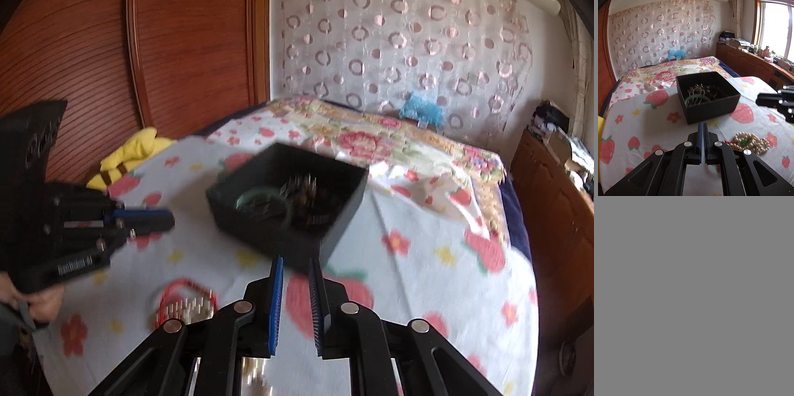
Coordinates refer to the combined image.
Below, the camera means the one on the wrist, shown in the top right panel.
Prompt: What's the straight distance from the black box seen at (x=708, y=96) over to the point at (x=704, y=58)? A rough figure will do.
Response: 50 in

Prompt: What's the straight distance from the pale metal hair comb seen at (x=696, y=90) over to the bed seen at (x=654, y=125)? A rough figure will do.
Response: 6 in

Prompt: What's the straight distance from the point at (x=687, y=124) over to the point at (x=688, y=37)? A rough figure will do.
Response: 79 in

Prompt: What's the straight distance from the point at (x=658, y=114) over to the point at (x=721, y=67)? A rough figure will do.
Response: 45 in

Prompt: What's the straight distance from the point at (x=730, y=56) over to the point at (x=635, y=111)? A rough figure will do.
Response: 75 in

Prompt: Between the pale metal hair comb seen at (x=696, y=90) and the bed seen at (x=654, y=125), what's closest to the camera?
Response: The bed

